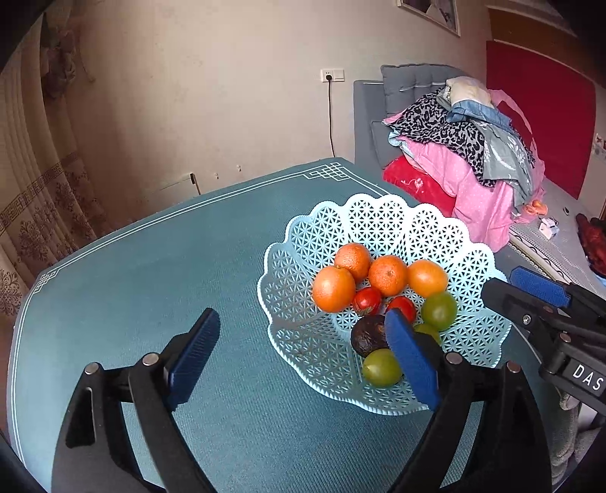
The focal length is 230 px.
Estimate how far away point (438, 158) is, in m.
1.030
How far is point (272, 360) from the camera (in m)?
0.182
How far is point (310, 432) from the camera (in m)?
0.135
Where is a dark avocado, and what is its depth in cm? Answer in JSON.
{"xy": [369, 336], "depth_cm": 15.8}
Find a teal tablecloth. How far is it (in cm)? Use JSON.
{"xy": [170, 284], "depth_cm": 24.9}
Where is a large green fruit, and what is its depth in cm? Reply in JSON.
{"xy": [439, 311], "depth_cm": 16.5}
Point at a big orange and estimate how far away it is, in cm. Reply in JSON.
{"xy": [333, 289], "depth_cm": 18.6}
